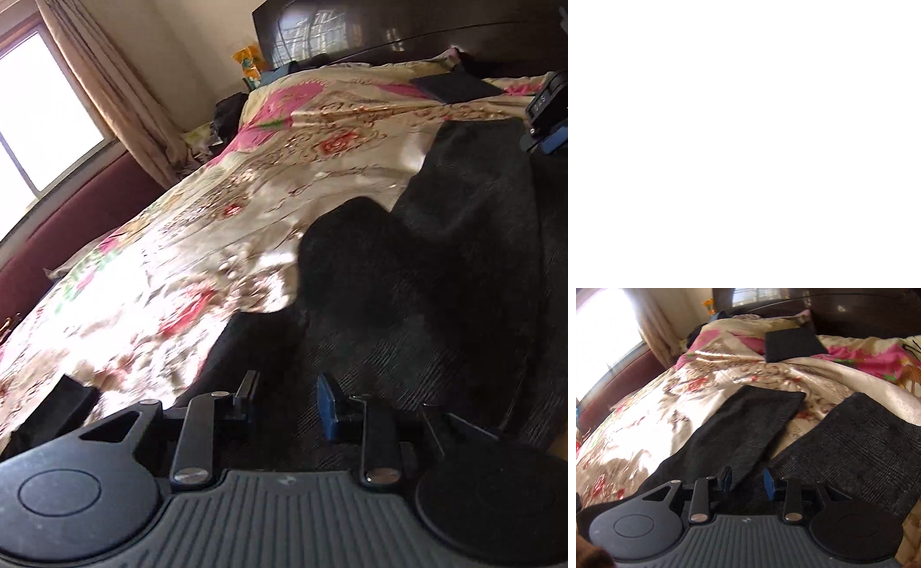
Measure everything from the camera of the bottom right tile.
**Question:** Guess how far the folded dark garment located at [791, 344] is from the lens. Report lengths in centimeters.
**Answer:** The depth of the folded dark garment located at [791, 344] is 39 centimeters.

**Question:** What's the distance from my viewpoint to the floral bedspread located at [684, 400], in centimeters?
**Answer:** From the lens, the floral bedspread located at [684, 400] is about 47 centimeters away.

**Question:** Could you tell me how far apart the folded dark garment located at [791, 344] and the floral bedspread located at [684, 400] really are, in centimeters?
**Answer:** The estimated distance from the floral bedspread located at [684, 400] to the folded dark garment located at [791, 344] is 36 centimeters.

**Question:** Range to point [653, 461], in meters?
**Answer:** The distance from the camera to point [653, 461] is 0.28 meters.

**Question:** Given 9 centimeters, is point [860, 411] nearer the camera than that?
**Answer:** No

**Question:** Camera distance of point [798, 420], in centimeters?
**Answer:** The depth of point [798, 420] is 22 centimeters.

